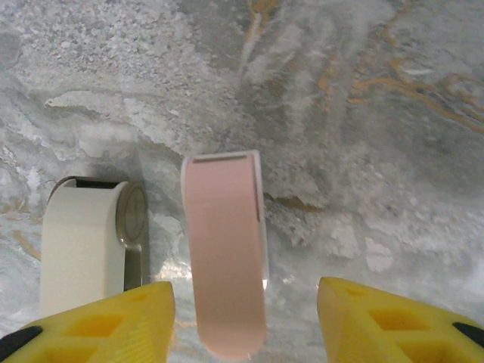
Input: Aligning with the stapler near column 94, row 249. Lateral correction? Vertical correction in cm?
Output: 4.9 cm to the left, 1.2 cm up
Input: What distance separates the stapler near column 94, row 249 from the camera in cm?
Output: approximately 9.5 cm
